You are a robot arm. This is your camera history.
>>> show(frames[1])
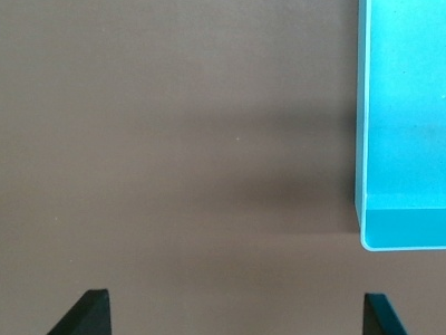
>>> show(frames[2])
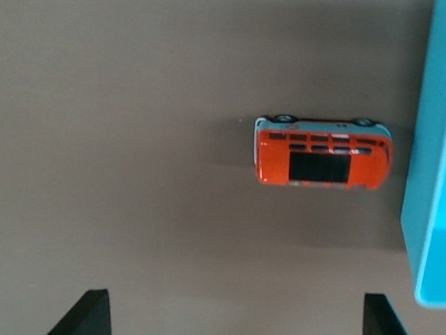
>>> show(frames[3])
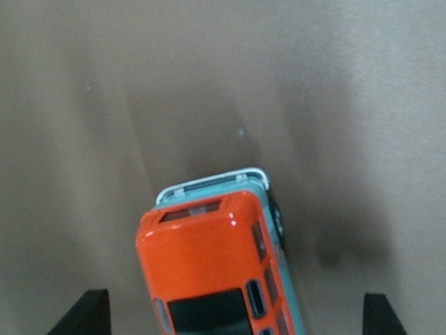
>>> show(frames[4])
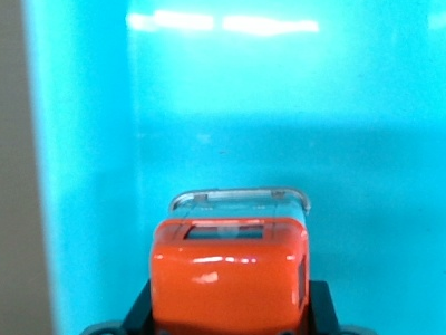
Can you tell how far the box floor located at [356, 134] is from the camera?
10.8 inches.
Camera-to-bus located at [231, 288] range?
4.7 inches.
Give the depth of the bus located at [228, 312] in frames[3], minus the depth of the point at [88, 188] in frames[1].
-18.6 inches.
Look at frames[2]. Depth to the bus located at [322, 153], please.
13.6 inches.
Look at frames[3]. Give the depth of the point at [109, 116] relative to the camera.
7.9 inches.
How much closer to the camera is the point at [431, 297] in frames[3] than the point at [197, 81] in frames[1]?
14.5 inches.
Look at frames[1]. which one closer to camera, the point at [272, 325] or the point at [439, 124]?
The point at [439, 124].
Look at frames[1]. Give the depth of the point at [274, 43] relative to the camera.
20.8 inches.
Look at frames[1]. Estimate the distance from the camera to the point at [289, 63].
21.0 inches.
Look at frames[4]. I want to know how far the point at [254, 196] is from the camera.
6.1 inches.
